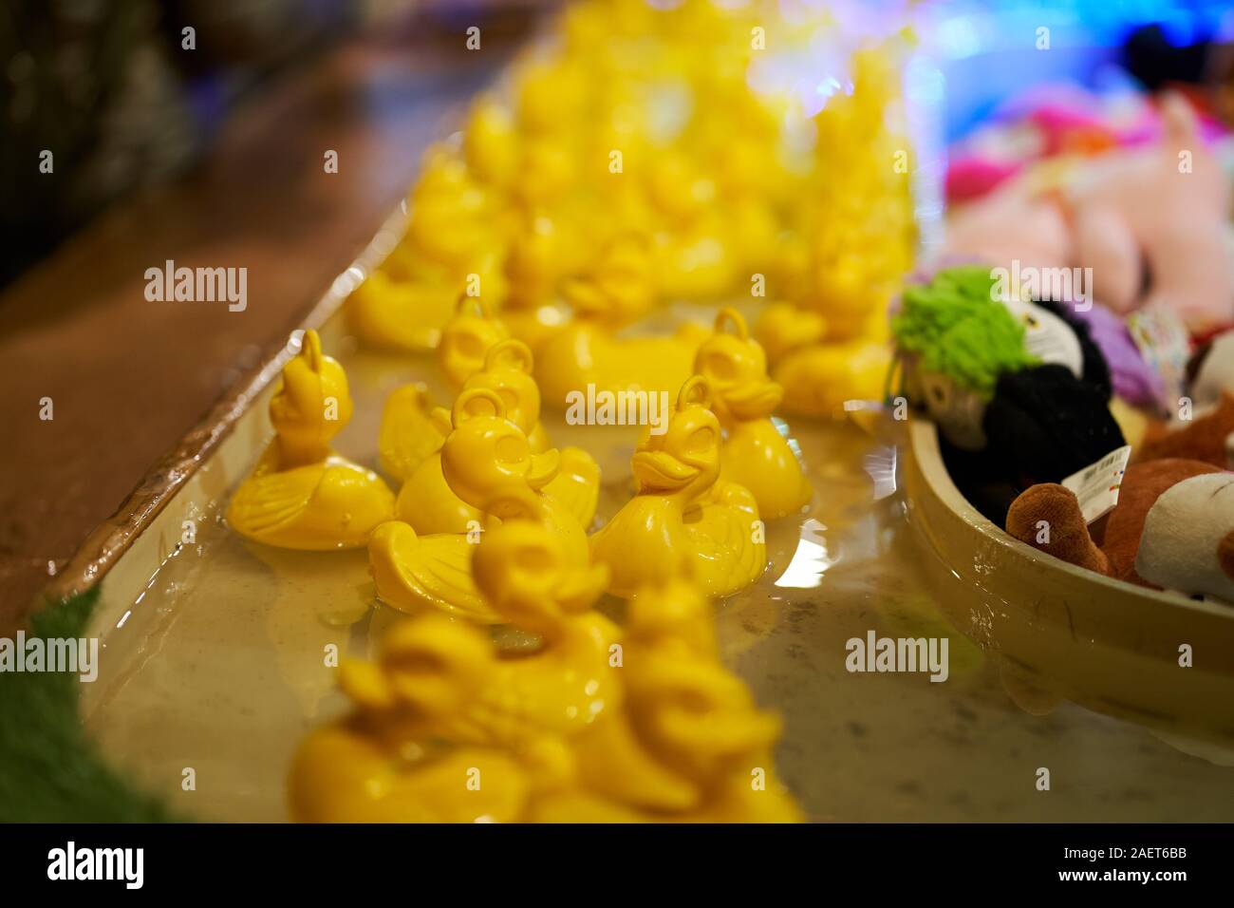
Q1. For this image, determine the depth of the plush toy at <1003, 385>. Report lengths in centimeters.
A1. approx. 100.7 centimeters

Q2. For a two-finger grasp, how wide is the plush toy at <1003, 385>? Report lengths in centimeters.
A2. approx. 9.6 centimeters

